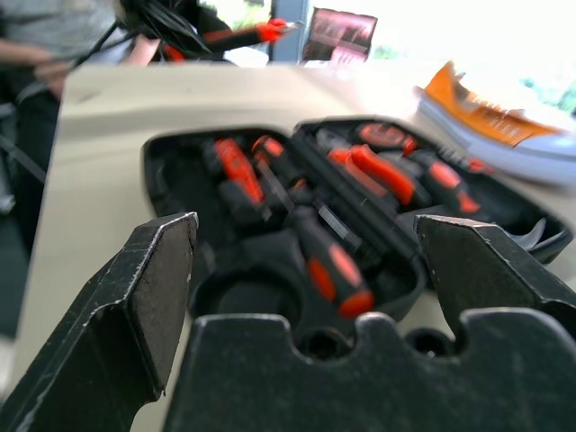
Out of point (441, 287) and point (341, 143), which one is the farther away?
point (341, 143)
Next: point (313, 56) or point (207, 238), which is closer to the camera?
point (207, 238)
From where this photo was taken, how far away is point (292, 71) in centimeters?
67.0
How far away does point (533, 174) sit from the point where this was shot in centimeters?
38.2
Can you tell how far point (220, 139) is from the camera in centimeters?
34.3
